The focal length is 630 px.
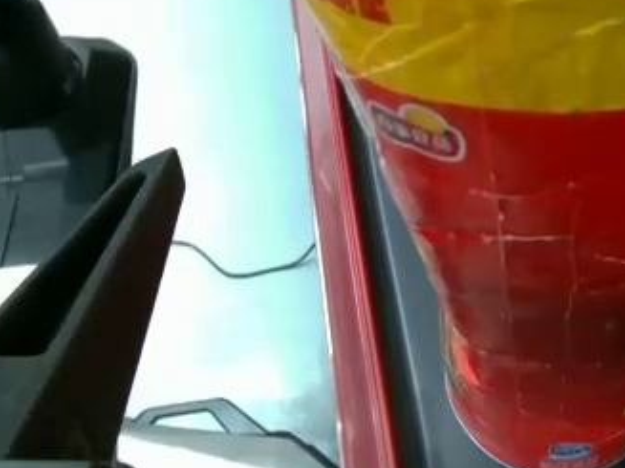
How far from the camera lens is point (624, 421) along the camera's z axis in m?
0.138

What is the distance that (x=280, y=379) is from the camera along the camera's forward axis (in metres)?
1.173

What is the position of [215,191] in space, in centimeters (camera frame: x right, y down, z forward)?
(-21.5, -9.7, 143.2)

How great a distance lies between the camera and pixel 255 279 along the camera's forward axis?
4.241ft

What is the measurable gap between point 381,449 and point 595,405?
9.0cm

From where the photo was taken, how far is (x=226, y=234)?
1.368 meters

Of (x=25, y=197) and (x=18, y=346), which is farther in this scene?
(x=25, y=197)

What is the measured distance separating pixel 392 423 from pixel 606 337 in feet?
0.384

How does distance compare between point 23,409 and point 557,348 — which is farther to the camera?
point 557,348

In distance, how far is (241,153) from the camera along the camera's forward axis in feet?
4.794

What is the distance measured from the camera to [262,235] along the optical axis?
133.8 centimetres

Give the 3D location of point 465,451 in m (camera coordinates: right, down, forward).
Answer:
(0.048, 0.068, 0.198)

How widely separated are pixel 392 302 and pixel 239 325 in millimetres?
1046

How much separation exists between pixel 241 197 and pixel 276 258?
18.4cm

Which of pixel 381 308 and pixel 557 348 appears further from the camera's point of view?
pixel 381 308

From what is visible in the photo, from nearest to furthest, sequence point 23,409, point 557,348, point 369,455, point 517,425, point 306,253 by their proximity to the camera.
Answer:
point 23,409
point 557,348
point 517,425
point 369,455
point 306,253

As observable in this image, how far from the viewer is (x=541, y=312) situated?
9.4 centimetres

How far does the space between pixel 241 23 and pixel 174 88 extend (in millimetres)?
256

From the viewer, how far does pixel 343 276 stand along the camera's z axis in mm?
248

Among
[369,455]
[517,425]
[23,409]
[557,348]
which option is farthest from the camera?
[369,455]

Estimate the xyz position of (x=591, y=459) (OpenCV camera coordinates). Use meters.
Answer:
(0.071, 0.058, 0.157)

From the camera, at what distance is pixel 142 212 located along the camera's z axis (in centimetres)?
10.8

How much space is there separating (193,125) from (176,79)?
7.18 inches
